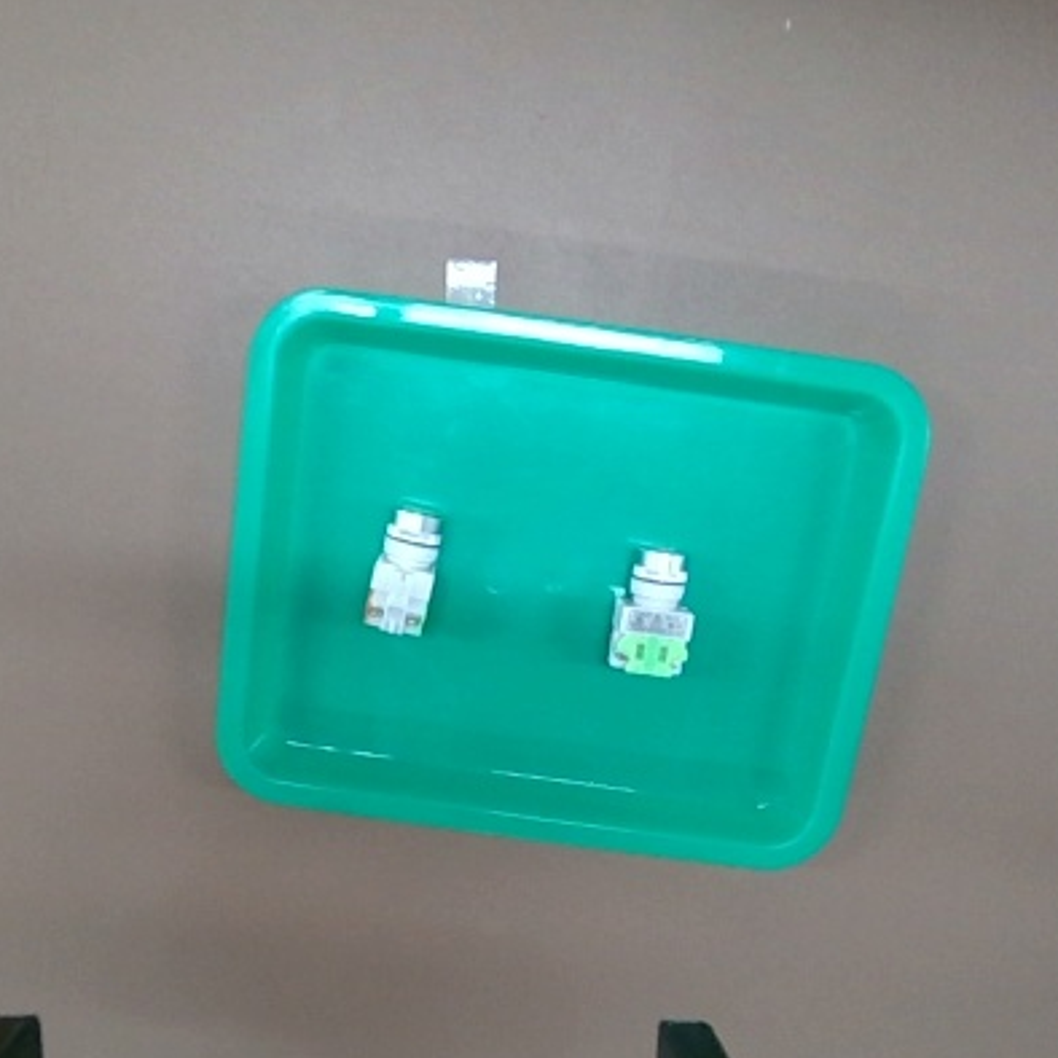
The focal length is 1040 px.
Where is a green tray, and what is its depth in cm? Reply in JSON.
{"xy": [567, 444], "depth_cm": 53.5}
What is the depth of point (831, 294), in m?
0.51
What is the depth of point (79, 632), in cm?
57.6
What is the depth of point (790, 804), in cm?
57.2
